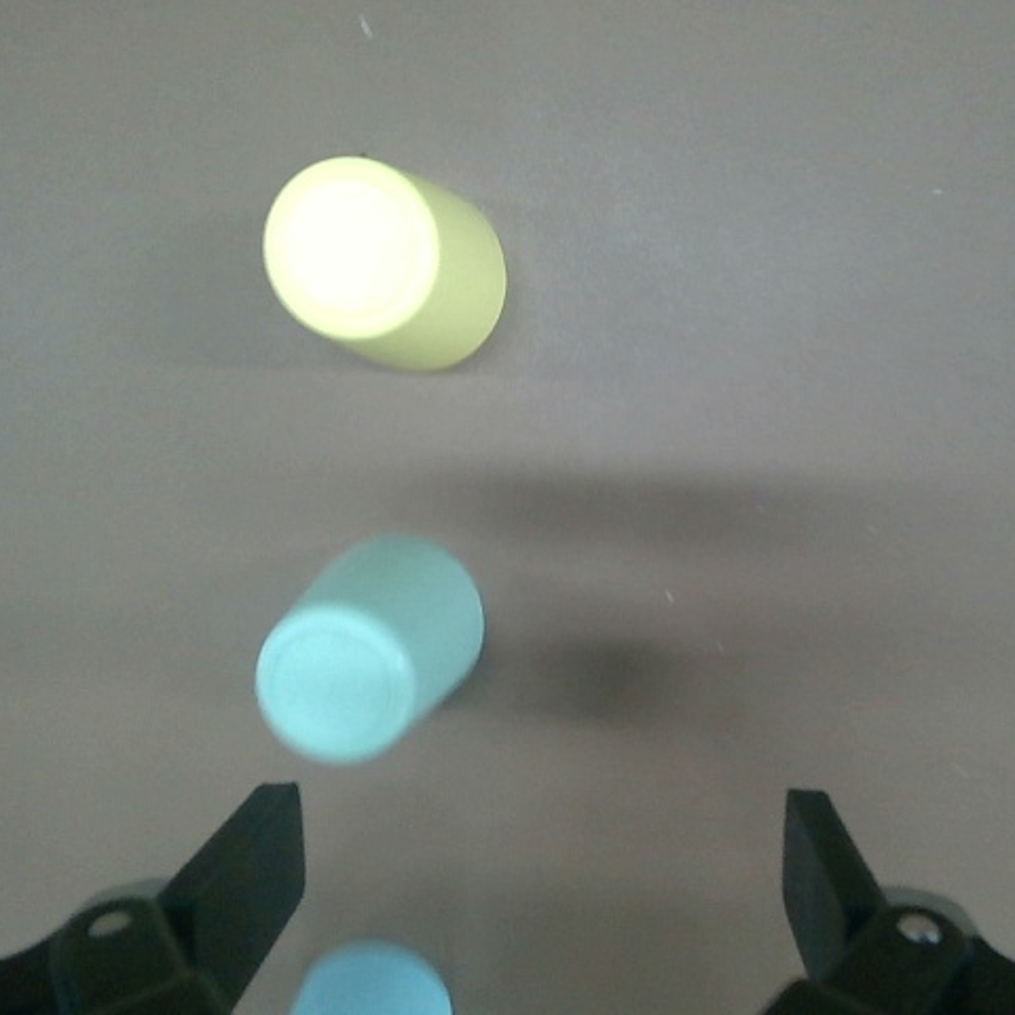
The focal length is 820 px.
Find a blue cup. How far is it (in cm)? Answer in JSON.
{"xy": [368, 982], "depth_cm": 37.5}
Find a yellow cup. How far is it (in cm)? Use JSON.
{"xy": [381, 261], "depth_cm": 25.8}
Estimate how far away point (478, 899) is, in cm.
38.3
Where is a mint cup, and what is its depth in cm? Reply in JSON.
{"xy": [364, 652], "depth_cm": 27.8}
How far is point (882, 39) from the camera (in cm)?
32.1
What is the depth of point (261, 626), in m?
0.365
